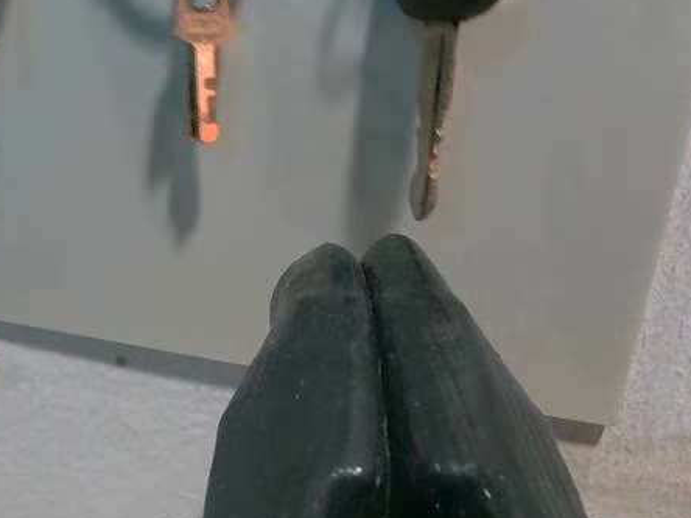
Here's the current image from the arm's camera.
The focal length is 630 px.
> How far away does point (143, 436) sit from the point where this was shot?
Approximately 21.3 centimeters
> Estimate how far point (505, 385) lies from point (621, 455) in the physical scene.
Approximately 14.0 centimeters
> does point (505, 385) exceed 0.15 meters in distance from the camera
No
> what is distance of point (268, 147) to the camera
Approximately 16.6 centimeters
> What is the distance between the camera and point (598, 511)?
Approximately 19.6 centimeters
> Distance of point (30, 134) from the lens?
Approximately 17.6 centimeters
